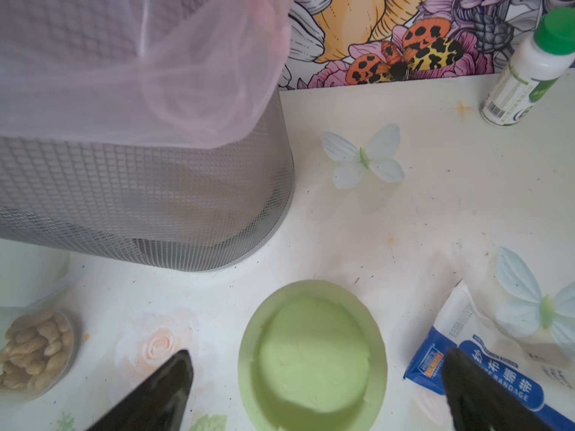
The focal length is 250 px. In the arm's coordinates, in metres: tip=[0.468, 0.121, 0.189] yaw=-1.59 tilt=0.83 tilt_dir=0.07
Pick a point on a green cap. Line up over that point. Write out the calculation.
Green cap: at (566, 26)
Spot straight below the gripper: (326, 346)
Offset right in the picture ≈ 0.216 m
Offset up in the picture ≈ 0.246 m
Picture right, in the arm's axes = (cos(yaw), sin(yaw)) = (cos(-1.59), sin(-1.59)) = (-0.019, -1.000)
Picture up, in the arm's axes = (-sin(yaw), cos(yaw)) = (1.000, -0.019)
Move = offset right × picture right + offset up × picture up = 0.216 × (-0.019, -1.000) + 0.246 × (1.000, -0.019) = (0.242, -0.221) m
Goal = tip + move = (0.468, 0.121) + (0.242, -0.221) = (0.710, -0.100) m
Distance to move = √(0.242² + (-0.221)²) = 0.328 m
Lined up already (within 0.02 m)? 0.328 ≥ 0.02, so no
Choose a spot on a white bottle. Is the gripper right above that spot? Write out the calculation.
White bottle: at (543, 58)
Spot straight below the gripper: (326, 346)
Offset right in the picture ≈ 0.208 m
Offset up in the picture ≈ 0.234 m
Picture right, in the arm's axes = (cos(yaw), sin(yaw)) = (cos(-1.59), sin(-1.59)) = (-0.019, -1.000)
Picture up, in the arm's axes = (-sin(yaw), cos(yaw)) = (1.000, -0.019)
Move = offset right × picture right + offset up × picture up = 0.208 × (-0.019, -1.000) + 0.234 × (1.000, -0.019) = (0.230, -0.212) m
Goal = tip + move = (0.468, 0.121) + (0.230, -0.212) = (0.698, -0.091) m
Distance to move = √(0.230² + (-0.212)²) = 0.313 m
Lined up (within 0.02 m)? 0.313 ≥ 0.02, so no
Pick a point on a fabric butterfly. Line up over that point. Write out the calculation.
Fabric butterfly: at (427, 50)
Spot straight below the gripper: (326, 346)
Offset right in the picture ≈ 0.130 m
Offset up in the picture ≈ 0.327 m
Picture right, in the arm's axes = (cos(yaw), sin(yaw)) = (cos(-1.59), sin(-1.59)) = (-0.019, -1.000)
Picture up, in the arm's axes = (-sin(yaw), cos(yaw)) = (1.000, -0.019)
Move = offset right × picture right + offset up × picture up = 0.130 × (-0.019, -1.000) + 0.327 × (1.000, -0.019) = (0.325, -0.136) m
Goal = tip + move = (0.468, 0.121) + (0.325, -0.136) = (0.793, -0.015) m
Distance to move = √(0.325² + (-0.136)²) = 0.352 m
Lined up already (within 0.02 m)? 0.352 ≥ 0.02, so no
